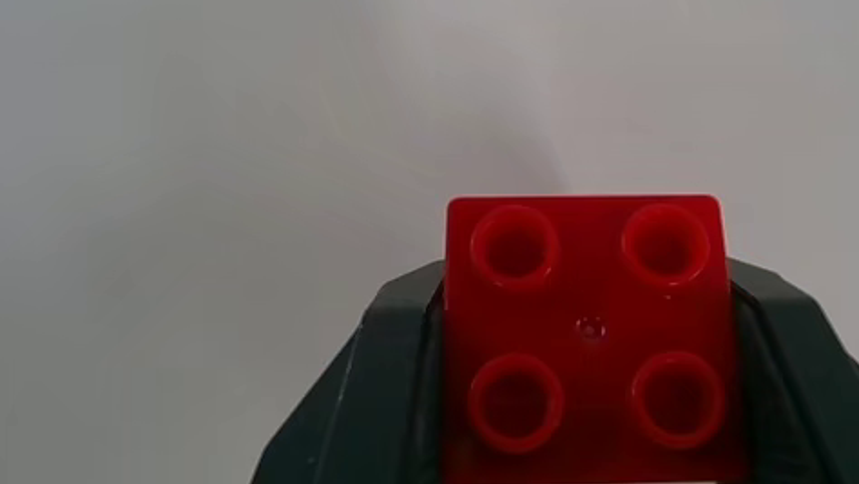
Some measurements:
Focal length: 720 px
Give your best guess for how wide the red cube is. 3.1 cm
Say the depth of the red cube. 7.8 cm
